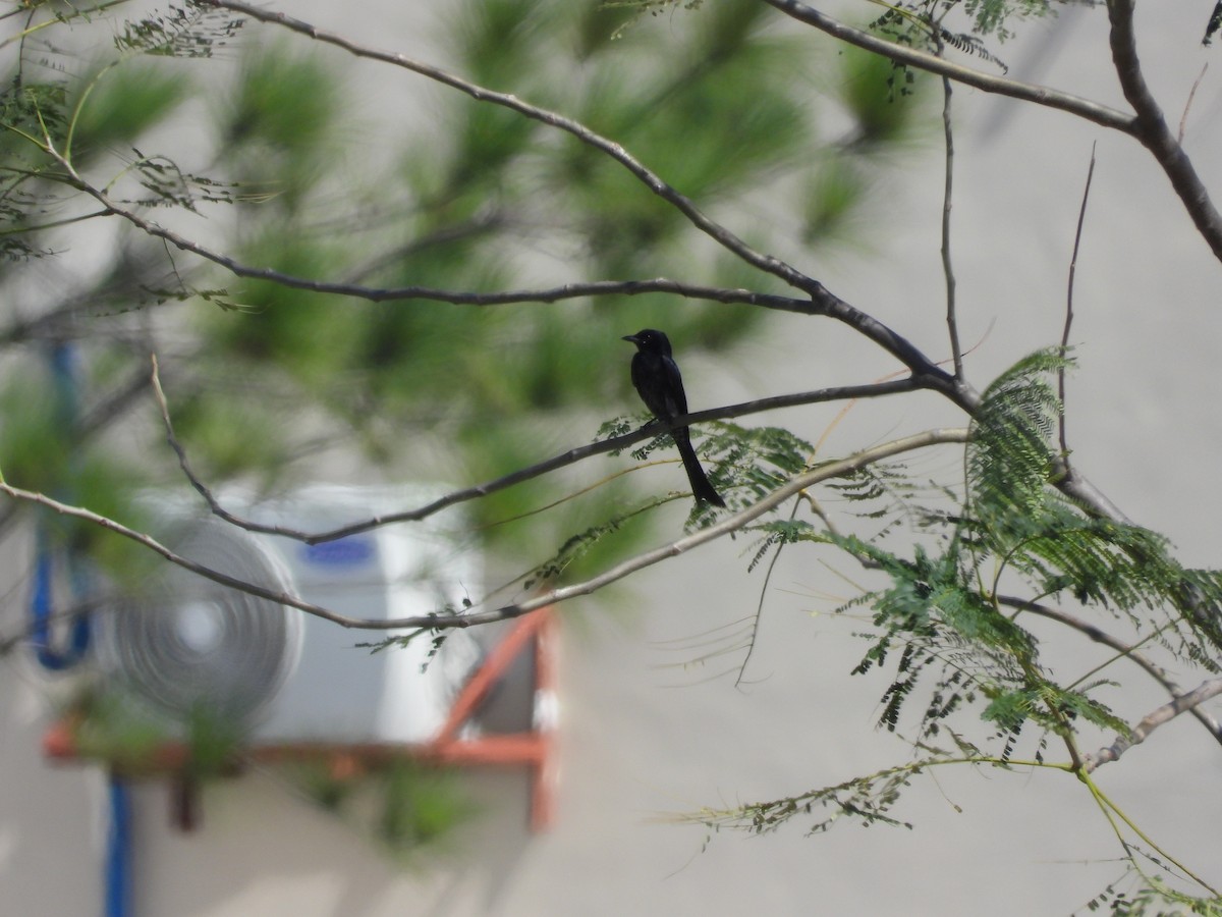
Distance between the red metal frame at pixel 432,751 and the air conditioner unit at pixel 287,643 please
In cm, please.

39.9 cm

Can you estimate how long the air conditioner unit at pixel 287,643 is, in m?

0.774 m

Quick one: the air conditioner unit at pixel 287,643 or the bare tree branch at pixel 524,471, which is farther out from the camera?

the air conditioner unit

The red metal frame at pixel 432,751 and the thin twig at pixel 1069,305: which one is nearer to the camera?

the thin twig

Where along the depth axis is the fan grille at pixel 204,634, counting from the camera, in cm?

436.6 cm

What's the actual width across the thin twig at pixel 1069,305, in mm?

7 mm

